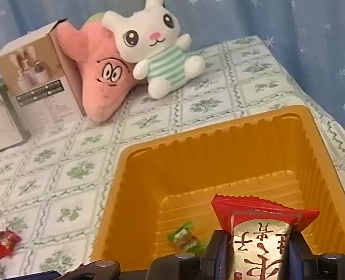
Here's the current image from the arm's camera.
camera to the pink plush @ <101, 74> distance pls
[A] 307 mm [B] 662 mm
[B] 662 mm
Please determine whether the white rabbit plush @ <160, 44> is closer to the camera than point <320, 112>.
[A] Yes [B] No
[B] No
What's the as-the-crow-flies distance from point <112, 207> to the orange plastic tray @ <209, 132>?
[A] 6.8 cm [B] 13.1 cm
[B] 13.1 cm
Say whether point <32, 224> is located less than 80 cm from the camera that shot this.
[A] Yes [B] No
[A] Yes
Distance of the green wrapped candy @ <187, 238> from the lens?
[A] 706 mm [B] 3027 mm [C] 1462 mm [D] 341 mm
[D] 341 mm
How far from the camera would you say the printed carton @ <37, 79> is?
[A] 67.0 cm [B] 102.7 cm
[A] 67.0 cm
